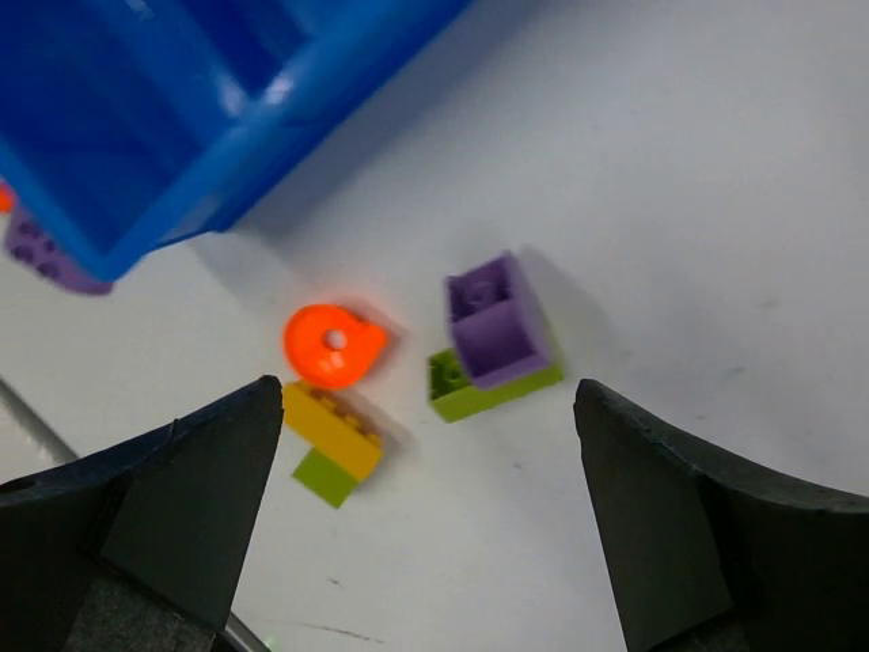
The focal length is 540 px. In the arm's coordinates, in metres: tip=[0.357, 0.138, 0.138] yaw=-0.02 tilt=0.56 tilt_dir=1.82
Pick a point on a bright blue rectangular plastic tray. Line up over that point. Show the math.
Bright blue rectangular plastic tray: pixel (155, 116)
Going straight down, the gripper lands at: (470, 298)
Offset right in the image ~ -0.164 m
Offset up in the image ~ 0.078 m
Image right, in the arm's axes = (cos(yaw), sin(yaw)) = (cos(-0.02), sin(-0.02)) = (1.000, -0.020)
Image up, in the arm's axes = (-sin(yaw), cos(yaw)) = (0.020, 1.000)
Move = offset right * image right + offset up * image up = -0.164 * (1.000, -0.020) + 0.078 * (0.020, 1.000) = (-0.162, 0.081) m
New position = tip + move = (0.357, 0.138) + (-0.162, 0.081) = (0.195, 0.219) m
Distance to move = sqrt((-0.162)**2 + 0.081**2) = 0.181 m
Lined up before moving (within 0.02 m)? 0.181 >= 0.02, so no
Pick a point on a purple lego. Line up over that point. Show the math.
Purple lego: pixel (498, 332)
Going straight down, the gripper lands at: (470, 298)
Offset right in the image ~ 0.014 m
Offset up in the image ~ -0.009 m
Image right, in the arm's axes = (cos(yaw), sin(yaw)) = (cos(-0.02), sin(-0.02)) = (1.000, -0.020)
Image up, in the arm's axes = (-sin(yaw), cos(yaw)) = (0.020, 1.000)
Move = offset right * image right + offset up * image up = 0.014 * (1.000, -0.020) + (-0.009) * (0.020, 1.000) = (0.014, -0.009) m
New position = tip + move = (0.357, 0.138) + (0.014, -0.009) = (0.371, 0.129) m
Distance to move = sqrt(0.014**2 + (-0.009)**2) = 0.017 m
Lined up before moving (within 0.02 m)? 0.017 < 0.02, so yes
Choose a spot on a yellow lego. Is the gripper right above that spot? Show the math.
Yellow lego: pixel (315, 413)
Going straight down, the gripper lands at: (470, 298)
Offset right in the image ~ -0.083 m
Offset up in the image ~ -0.072 m
Image right, in the arm's axes = (cos(yaw), sin(yaw)) = (cos(-0.02), sin(-0.02)) = (1.000, -0.020)
Image up, in the arm's axes = (-sin(yaw), cos(yaw)) = (0.020, 1.000)
Move = offset right * image right + offset up * image up = -0.083 * (1.000, -0.020) + (-0.072) * (0.020, 1.000) = (-0.084, -0.070) m
New position = tip + move = (0.357, 0.138) + (-0.084, -0.070) = (0.273, 0.068) m
Distance to move = sqrt((-0.084)**2 + (-0.070)**2) = 0.109 m
Lined up (within 0.02 m)? 0.109 >= 0.02, so no
